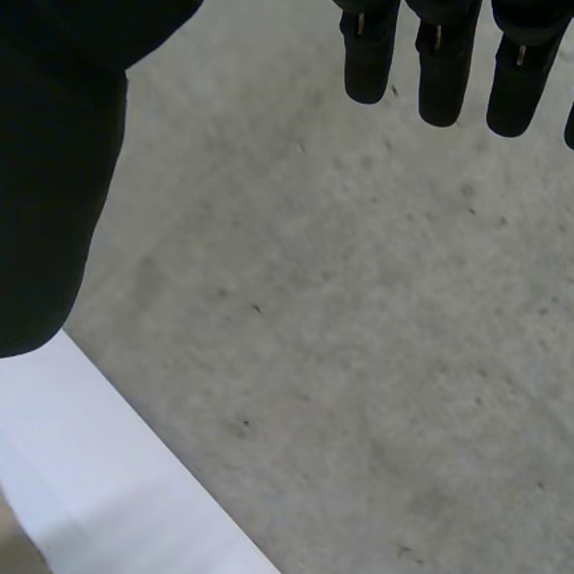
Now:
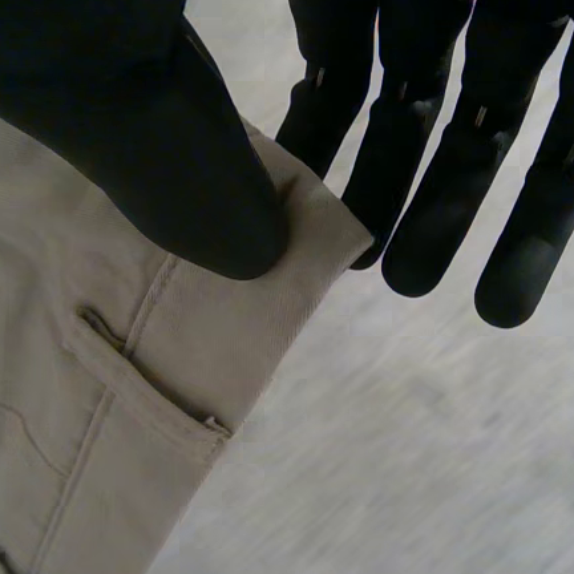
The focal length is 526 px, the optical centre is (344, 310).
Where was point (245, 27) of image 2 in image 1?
out of view
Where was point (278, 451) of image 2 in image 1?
[515, 200]
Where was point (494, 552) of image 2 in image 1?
out of view
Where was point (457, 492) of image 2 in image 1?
out of view
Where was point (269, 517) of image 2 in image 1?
[512, 263]
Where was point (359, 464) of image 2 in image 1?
out of view
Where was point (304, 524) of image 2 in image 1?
[549, 268]
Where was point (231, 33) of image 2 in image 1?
out of view
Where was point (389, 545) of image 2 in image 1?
out of view
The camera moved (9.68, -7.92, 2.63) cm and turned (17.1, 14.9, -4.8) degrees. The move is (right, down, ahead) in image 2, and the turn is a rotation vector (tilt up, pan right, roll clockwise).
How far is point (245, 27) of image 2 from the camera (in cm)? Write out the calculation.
Match in image 1: out of view, so can't triangulate
Estimated depth: about 69.2 cm
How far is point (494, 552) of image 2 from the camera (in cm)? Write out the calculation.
Match in image 1: out of view, so can't triangulate
Estimated depth: about 52.3 cm
